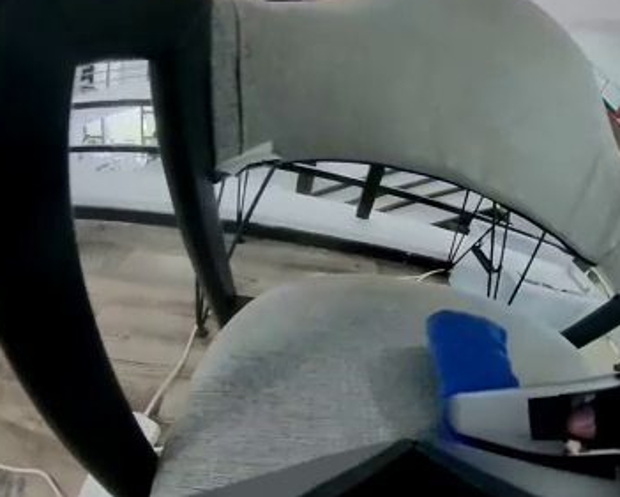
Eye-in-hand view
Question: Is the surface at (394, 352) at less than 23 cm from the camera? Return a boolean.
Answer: True

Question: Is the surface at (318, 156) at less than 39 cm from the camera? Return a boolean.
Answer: True

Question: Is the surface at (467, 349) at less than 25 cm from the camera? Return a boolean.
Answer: True

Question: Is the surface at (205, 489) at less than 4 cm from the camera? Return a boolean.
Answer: False

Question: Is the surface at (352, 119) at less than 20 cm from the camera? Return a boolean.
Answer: False

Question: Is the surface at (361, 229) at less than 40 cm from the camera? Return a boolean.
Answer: False

